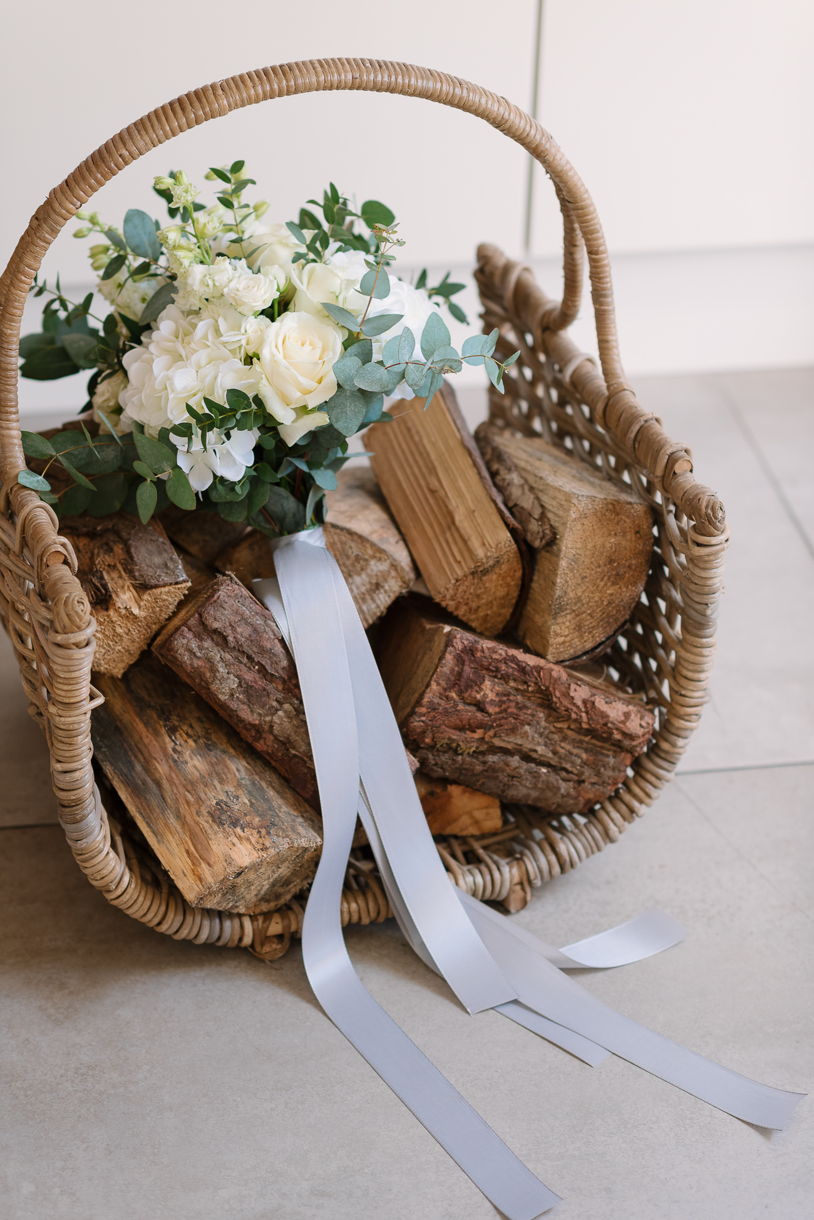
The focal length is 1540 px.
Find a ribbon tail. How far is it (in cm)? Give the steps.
Pixel: (623, 1029)
Edges: (459, 892), (784, 1126)
Span in the image = sqrt((784 - 459)^2 + (1126 - 892)^2) = 400 px
Actual span: about 27.4 cm
Depth = focal length * actual span / span in the image = 1540 * 27.4 / 400 = 105.5 cm
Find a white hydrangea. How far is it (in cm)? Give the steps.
Pixel: (180, 371)
Edges: (119, 400), (228, 348)
Span in the image = sqrt((228 - 119)^2 + (400 - 348)^2) = 121 px
Actual span: about 8.0 cm
Depth = focal length * actual span / span in the image = 1540 * 8.0 / 121 = 101.8 cm
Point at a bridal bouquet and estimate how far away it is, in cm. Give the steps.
Pixel: (238, 355)
Edges: (25, 432), (461, 286)
Span in the image = sqrt((461 - 25)^2 + (432 - 286)^2) = 460 px
Actual span: about 31.0 cm
Depth = focal length * actual span / span in the image = 1540 * 31.0 / 460 = 103.8 cm
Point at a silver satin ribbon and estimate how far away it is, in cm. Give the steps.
Pixel: (445, 910)
Edges: (255, 583), (552, 1203)
Span in the image = sqrt((552 - 255)^2 + (1203 - 583)^2) = 687 px
Actual span: about 47.9 cm
Depth = focal length * actual span / span in the image = 1540 * 47.9 / 687 = 107.4 cm
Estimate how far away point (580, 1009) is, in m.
1.071
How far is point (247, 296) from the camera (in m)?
0.998
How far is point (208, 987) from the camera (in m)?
1.089
